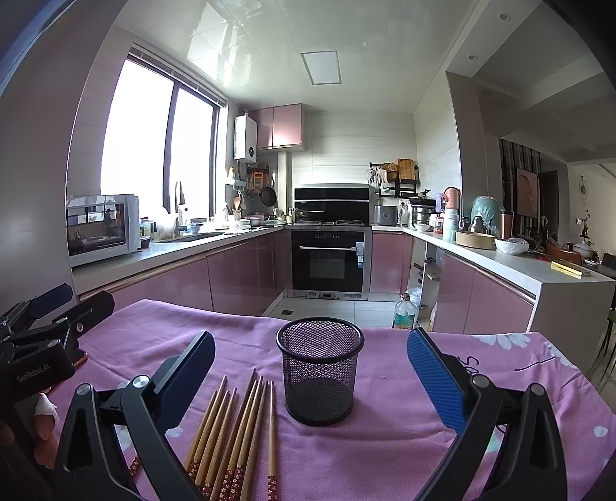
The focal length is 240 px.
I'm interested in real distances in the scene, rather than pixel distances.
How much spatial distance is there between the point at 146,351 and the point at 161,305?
0.192 metres

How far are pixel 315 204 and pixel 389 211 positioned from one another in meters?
0.851

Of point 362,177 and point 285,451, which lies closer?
point 285,451

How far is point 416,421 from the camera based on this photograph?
0.646ft

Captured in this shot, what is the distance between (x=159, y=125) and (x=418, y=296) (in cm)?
241.4

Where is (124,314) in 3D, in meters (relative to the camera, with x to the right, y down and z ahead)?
(-0.420, 0.109, 0.409)

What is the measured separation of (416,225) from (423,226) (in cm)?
7.2

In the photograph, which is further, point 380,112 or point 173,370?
point 380,112

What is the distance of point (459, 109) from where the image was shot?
4.068ft

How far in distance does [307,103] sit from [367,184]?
3.961 feet

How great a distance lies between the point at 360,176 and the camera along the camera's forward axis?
2.618 meters

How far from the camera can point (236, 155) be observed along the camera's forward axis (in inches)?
87.80

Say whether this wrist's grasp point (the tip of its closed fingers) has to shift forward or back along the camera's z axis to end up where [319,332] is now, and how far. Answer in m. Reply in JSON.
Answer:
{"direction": "forward", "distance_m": 0.123}

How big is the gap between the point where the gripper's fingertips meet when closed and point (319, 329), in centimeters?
12.9

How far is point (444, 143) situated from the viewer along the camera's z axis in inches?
62.66

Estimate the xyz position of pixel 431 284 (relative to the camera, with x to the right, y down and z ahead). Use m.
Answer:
(0.890, 0.128, 1.556)

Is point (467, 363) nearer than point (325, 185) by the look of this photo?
Yes

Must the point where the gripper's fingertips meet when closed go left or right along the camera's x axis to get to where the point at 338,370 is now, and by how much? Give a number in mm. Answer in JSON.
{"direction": "right", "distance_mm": 26}

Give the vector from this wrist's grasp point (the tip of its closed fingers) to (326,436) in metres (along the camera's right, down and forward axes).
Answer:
(0.017, 0.134, 0.064)

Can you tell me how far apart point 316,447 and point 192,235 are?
1.664 meters

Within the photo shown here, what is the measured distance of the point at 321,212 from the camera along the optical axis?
8.474ft

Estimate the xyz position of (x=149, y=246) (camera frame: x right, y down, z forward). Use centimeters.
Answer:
(-82.5, -10.6, 101.6)

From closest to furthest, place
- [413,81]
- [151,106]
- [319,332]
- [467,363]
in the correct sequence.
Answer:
[319,332], [467,363], [151,106], [413,81]

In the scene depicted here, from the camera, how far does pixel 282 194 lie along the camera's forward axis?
2.762 metres

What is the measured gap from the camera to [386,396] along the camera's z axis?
0.246 meters

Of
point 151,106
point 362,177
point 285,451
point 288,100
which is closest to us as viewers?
point 285,451

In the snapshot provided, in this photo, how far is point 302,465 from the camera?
0.157m
